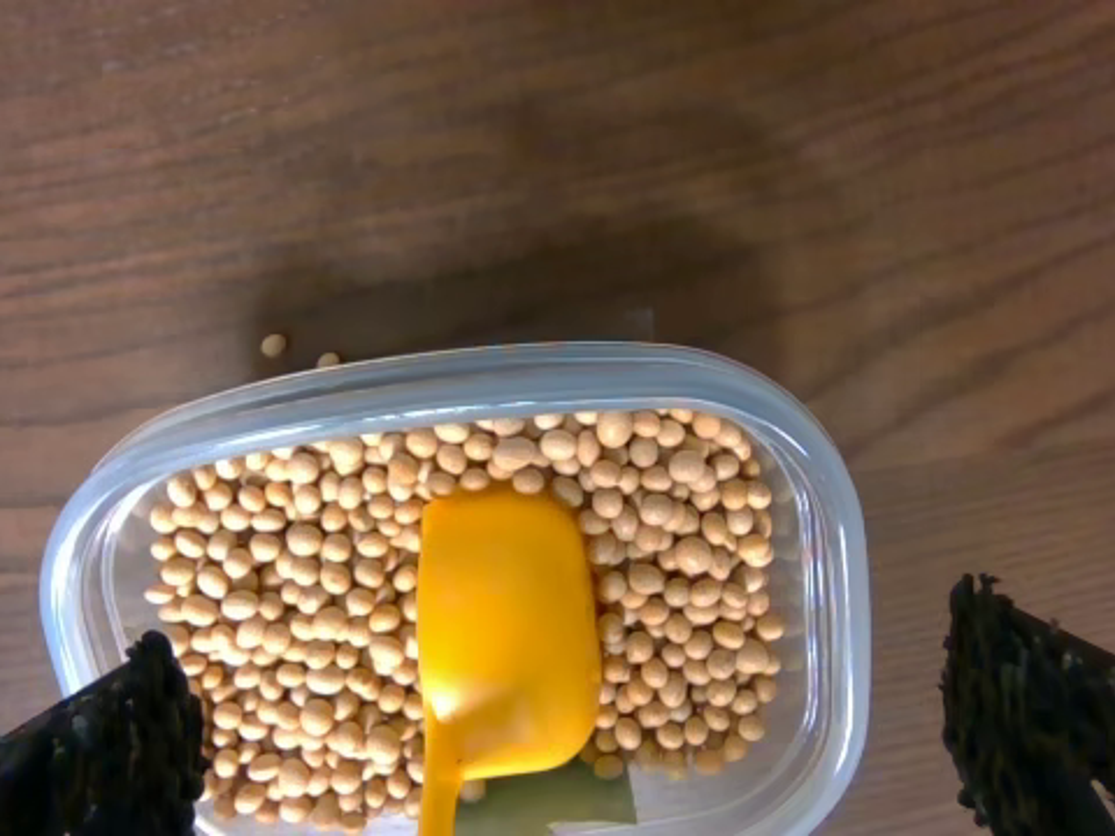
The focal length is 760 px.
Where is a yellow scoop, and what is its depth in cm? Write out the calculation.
Location: (509, 642)
Endpoints: (506, 490), (510, 774)
Size in the image = sqrt((510 - 506)^2 + (774 - 490)^2) = 284 px
True size: about 5.9 cm
Depth = focal length * true size / size in the image = 760 * 5.9 / 284 = 15.8 cm
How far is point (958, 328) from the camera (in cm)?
20.8
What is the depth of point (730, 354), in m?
0.21
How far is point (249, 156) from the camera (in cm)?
19.4
